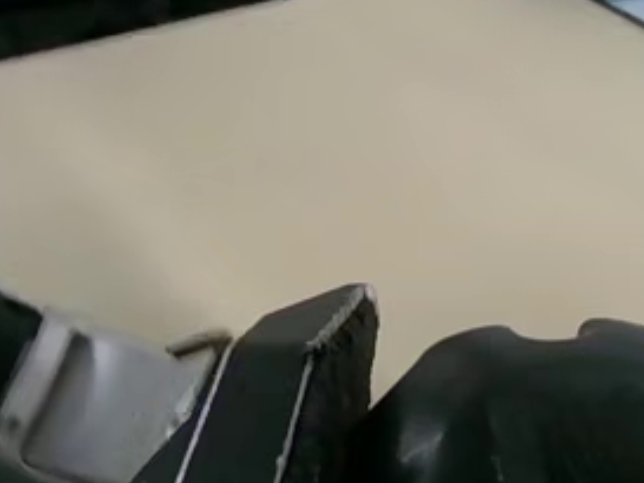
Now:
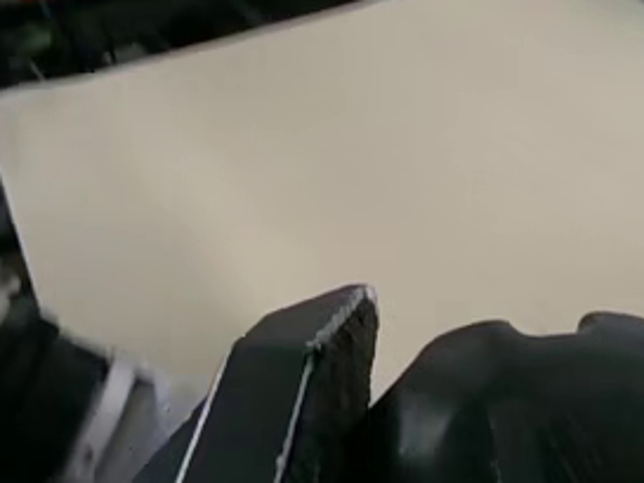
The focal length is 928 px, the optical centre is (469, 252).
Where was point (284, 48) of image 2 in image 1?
[211, 38]
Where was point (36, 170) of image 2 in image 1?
out of view
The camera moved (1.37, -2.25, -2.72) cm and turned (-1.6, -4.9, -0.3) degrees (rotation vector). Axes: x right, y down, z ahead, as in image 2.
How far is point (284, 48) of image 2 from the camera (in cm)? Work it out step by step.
Same point in image 1: (211, 38)
Lens distortion: small
Corrected for the turn = (211, 38) rotated by (1.6, 4.9, 0.3) degrees = (294, 14)
Parallax in y = 14 - 48 = -34 px
Pixels from centre = 14 - 252 = -238 px
Depth = (focal length * move down - pixels from centre * move ahead) / parallax = (928 * (-2.25) - (-238) * (-2.72)) / (-34) = (-2088 - 647.36) / (-34) = -2735.36 / (-34) = 80.5 cm
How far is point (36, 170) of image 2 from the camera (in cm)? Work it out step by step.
Same point in image 1: out of view, so can't triangulate
Depth by eye: about 67.2 cm
